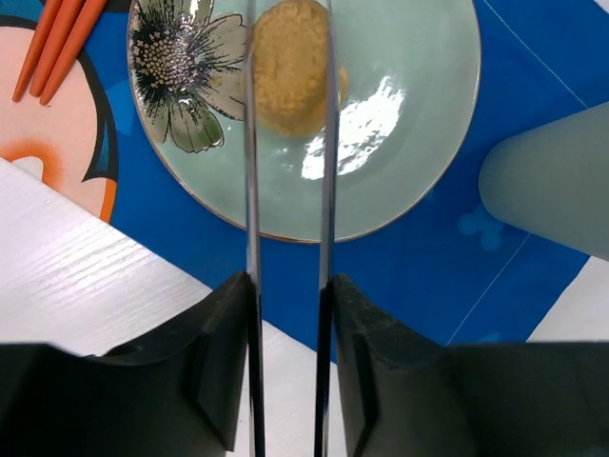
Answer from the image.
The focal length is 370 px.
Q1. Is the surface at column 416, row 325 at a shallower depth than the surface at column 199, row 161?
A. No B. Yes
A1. A

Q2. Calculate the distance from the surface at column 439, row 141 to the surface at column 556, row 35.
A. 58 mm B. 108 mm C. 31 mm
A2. B

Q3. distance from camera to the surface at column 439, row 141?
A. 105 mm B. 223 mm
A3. B

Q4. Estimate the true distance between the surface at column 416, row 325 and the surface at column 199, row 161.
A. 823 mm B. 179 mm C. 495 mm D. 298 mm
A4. B

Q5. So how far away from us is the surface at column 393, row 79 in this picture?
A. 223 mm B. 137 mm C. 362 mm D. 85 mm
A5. A

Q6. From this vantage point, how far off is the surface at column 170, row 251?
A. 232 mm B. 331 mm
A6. A

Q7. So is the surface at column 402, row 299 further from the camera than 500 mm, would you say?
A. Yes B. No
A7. B

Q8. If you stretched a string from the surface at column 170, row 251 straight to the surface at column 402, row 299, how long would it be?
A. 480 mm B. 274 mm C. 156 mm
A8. C

